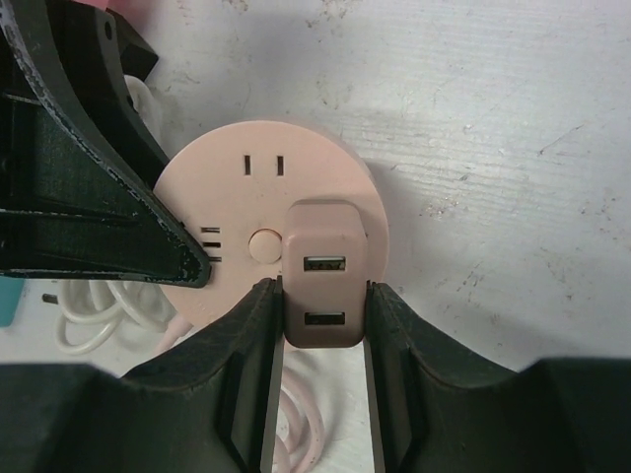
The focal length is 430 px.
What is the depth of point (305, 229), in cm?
13.2
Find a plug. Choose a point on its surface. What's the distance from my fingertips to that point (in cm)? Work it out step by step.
Where the fingertips would meet: at (323, 288), depth: about 14.9 cm
Plug: at (324, 236), depth: about 13.1 cm
Ahead = object depth - fingertip depth = 13.1 - 14.9 = -1.8 cm
Right of the fingertips: about 0.1 cm
Down from the fingertips: about -1.8 cm
Distance = sqrt(ahead^2 + right^2 + down^2) = sqrt((-1.8)^2 + 0.1^2 + (-1.8)^2) = 2.5 cm
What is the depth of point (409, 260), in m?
0.22
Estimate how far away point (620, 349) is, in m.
0.19
